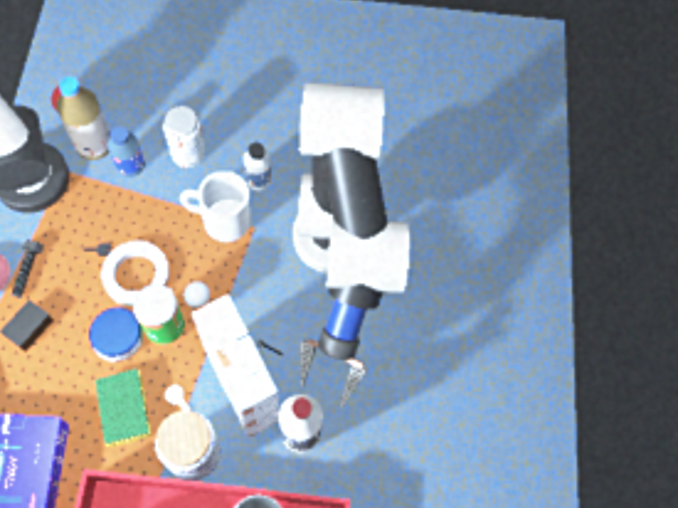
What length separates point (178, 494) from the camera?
140.4cm

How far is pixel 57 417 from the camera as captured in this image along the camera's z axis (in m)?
1.382

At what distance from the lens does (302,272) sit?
5.082ft

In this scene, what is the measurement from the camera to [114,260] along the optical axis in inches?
59.68

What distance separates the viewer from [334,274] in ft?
4.146

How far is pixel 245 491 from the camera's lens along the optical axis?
1340 millimetres

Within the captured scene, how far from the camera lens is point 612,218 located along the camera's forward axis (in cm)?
228.8
